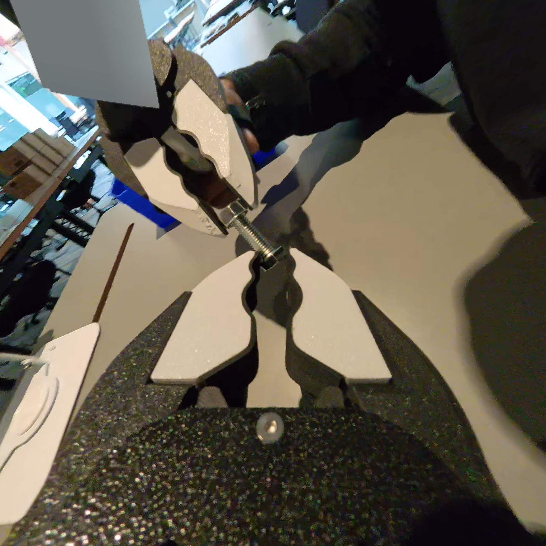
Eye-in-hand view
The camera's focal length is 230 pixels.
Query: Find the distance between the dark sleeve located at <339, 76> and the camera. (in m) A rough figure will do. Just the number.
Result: 0.25
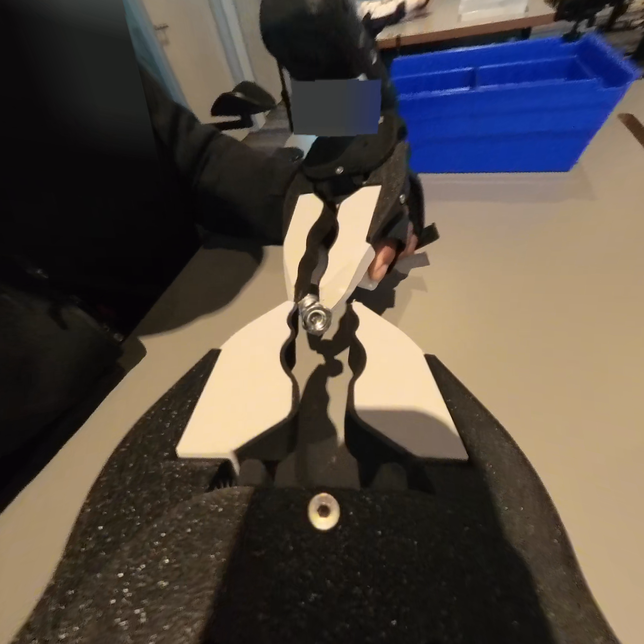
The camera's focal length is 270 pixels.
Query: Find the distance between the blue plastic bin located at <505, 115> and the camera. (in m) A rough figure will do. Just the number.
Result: 0.33
